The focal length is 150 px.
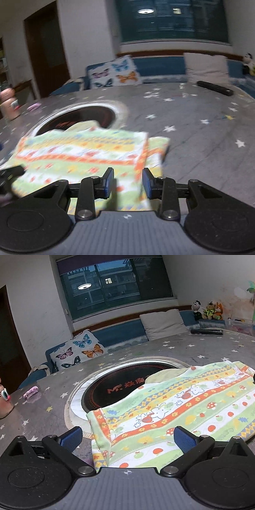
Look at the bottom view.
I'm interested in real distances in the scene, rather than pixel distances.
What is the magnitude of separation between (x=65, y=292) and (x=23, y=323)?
3.492 ft

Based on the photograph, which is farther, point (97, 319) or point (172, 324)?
point (97, 319)

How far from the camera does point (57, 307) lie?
1.65 metres

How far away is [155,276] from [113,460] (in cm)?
320.5

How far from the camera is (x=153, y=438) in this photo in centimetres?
15.1

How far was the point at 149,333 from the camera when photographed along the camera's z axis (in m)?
1.83

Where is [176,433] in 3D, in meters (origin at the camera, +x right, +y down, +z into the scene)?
(0.047, 0.049, 0.129)

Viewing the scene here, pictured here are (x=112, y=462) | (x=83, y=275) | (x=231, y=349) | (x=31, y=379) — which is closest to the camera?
(x=112, y=462)

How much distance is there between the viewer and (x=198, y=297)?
1893 mm

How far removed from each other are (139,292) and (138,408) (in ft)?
9.47

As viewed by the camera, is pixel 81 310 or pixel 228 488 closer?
pixel 228 488

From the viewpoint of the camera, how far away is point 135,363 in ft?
1.41

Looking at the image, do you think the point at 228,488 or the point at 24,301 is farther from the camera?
the point at 24,301

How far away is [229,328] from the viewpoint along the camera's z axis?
4.289ft

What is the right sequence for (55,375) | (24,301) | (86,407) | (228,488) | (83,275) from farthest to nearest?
(83,275) > (24,301) > (55,375) > (86,407) > (228,488)

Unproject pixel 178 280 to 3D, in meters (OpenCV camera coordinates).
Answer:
(0.951, -1.965, 2.154)

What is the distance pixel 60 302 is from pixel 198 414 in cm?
213.2

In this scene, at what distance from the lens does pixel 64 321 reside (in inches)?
69.53

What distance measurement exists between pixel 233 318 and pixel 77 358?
6.708 feet

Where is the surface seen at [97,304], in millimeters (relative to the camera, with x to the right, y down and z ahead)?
(-563, -1466, 2402)

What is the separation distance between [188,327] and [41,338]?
6.977 ft

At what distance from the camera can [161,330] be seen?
177.7 cm

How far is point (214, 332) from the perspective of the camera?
21.43 inches
